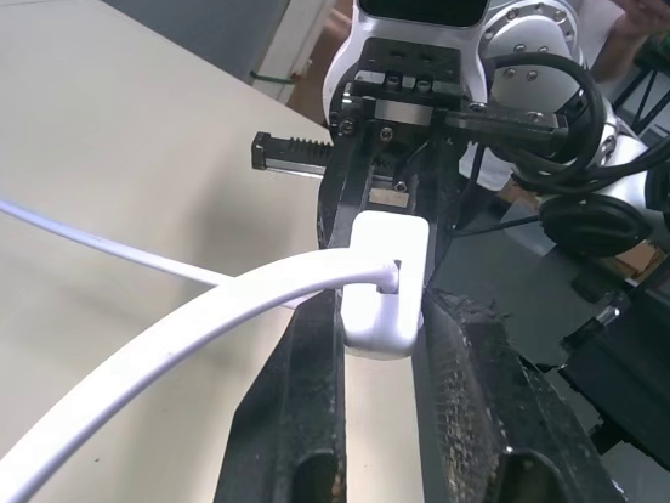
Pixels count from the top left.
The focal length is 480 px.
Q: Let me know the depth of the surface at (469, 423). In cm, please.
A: Roughly 6.7 cm.
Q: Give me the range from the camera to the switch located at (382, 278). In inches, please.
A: Roughly 3.3 in.
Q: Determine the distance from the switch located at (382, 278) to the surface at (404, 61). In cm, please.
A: Roughly 11.1 cm.
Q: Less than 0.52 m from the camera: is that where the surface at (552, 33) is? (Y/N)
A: Y.
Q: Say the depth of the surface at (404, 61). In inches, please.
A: Roughly 6.6 in.
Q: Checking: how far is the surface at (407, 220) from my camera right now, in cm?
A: Roughly 9.9 cm.
